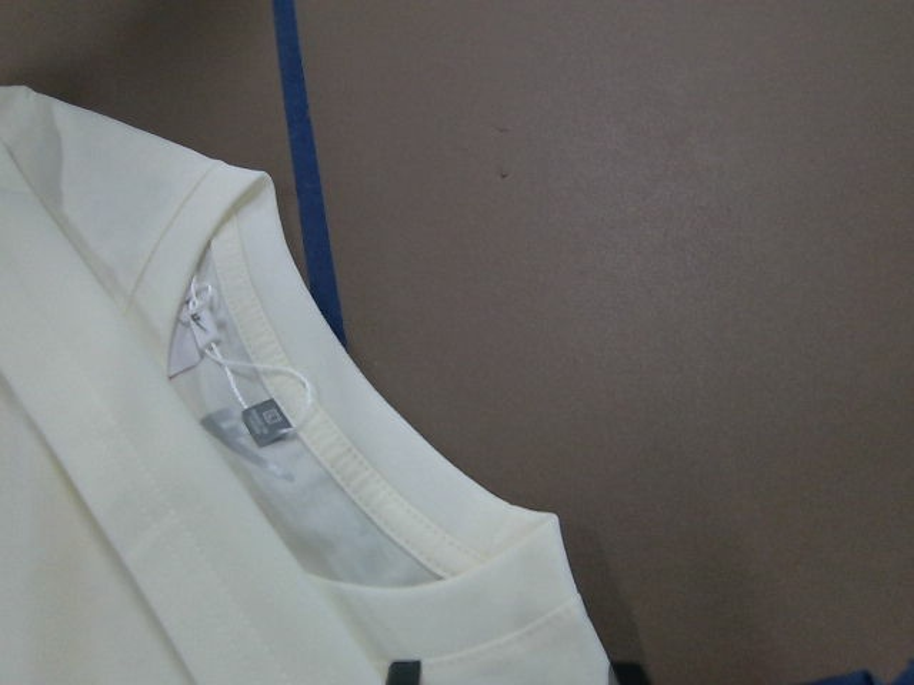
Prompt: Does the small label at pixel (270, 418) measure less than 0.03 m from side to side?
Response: yes

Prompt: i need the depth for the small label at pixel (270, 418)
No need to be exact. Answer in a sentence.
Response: Relative to the camera, the small label at pixel (270, 418) sits at a depth of 0.22 m.

